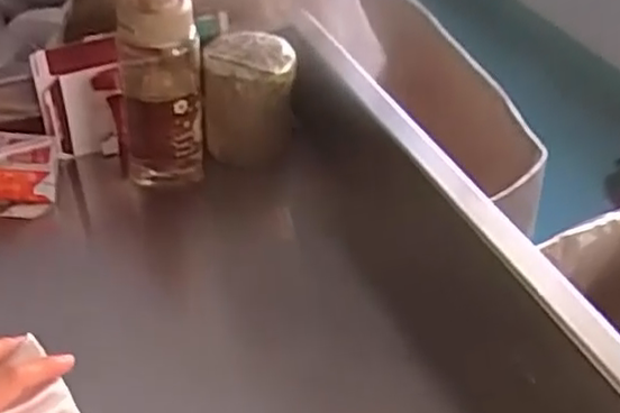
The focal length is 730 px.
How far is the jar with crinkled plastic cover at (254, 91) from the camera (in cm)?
76.3
